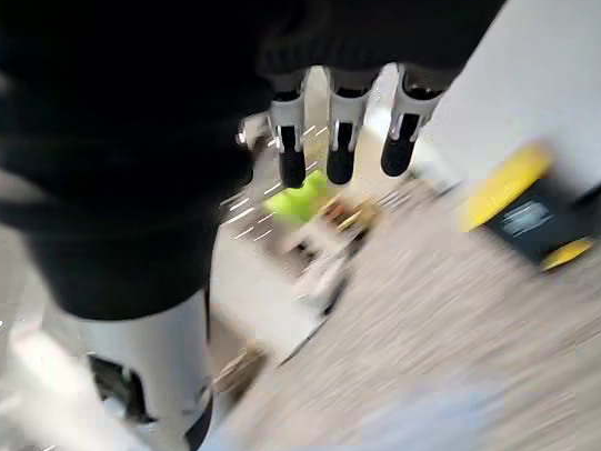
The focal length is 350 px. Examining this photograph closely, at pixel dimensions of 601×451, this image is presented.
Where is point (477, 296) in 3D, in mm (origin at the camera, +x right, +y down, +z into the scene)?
(821, 332, 1691)

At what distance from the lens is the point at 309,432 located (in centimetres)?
213.5

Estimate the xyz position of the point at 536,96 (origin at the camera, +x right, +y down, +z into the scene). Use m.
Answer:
(0.884, -0.484, 1.432)

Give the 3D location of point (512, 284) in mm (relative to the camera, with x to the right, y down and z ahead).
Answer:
(885, 252, 1533)

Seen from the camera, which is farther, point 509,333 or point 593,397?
point 509,333

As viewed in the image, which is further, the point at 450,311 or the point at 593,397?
the point at 450,311

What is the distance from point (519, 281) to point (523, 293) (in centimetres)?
9.1

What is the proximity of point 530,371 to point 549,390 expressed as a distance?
0.348 ft

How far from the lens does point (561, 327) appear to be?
3.811 ft

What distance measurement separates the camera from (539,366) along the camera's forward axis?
3.661ft

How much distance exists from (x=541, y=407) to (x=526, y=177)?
0.725 m

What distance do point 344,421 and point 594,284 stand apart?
1314 millimetres

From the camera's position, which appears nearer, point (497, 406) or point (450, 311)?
point (497, 406)

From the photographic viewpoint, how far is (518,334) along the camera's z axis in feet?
4.236

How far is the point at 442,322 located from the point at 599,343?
793mm

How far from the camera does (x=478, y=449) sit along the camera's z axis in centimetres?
106.7

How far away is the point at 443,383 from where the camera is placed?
1431 millimetres

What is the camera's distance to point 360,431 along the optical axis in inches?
66.01

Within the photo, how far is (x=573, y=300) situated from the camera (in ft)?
3.935

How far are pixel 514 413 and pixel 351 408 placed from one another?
1.031 m

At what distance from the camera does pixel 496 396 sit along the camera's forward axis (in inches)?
45.89
